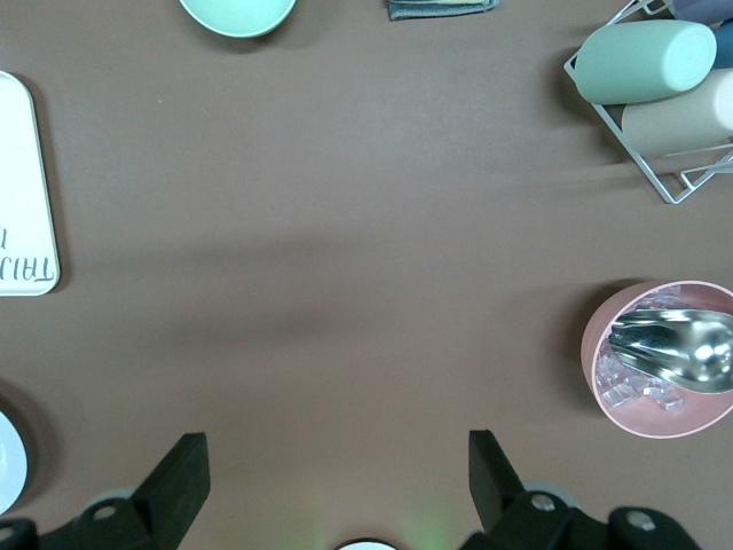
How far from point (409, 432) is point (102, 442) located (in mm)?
432

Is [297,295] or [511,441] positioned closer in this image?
[297,295]

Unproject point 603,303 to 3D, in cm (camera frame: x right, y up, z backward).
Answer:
(31.0, -3.5, -58.4)

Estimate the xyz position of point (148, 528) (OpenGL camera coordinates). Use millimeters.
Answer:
(-55, -62, -109)

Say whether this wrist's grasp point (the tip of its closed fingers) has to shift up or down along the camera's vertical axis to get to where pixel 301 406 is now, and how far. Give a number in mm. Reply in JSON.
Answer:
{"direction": "down", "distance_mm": 118}

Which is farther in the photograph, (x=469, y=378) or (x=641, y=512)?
(x=469, y=378)

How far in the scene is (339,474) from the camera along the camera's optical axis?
0.633 m

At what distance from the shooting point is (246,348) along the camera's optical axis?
1.934 feet

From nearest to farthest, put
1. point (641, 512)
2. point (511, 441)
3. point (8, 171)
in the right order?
point (641, 512) → point (8, 171) → point (511, 441)

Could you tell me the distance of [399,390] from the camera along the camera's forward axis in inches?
23.88

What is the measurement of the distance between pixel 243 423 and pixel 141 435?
5.72 inches

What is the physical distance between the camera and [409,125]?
531 millimetres

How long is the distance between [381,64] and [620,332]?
1.448 feet

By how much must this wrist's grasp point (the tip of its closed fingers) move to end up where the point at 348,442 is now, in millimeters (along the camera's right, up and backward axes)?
(-18, -174, -459)

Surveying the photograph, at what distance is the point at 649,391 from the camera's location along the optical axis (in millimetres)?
571

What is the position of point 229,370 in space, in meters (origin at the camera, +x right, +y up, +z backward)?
(-0.188, -0.126, -0.596)

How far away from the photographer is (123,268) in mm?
563

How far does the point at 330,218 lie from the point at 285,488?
395 mm

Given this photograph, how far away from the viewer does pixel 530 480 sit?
2.105 ft

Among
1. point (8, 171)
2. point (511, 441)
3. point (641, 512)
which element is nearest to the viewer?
point (641, 512)

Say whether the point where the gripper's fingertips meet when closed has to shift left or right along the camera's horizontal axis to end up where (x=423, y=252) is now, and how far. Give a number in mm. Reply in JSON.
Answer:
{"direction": "right", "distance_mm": 79}

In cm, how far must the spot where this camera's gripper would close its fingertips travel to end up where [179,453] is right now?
5.7

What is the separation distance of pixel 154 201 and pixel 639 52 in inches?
21.45

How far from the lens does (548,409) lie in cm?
61.8

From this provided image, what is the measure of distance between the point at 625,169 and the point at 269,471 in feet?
2.048

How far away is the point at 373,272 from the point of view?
0.570m

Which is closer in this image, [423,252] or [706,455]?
[423,252]
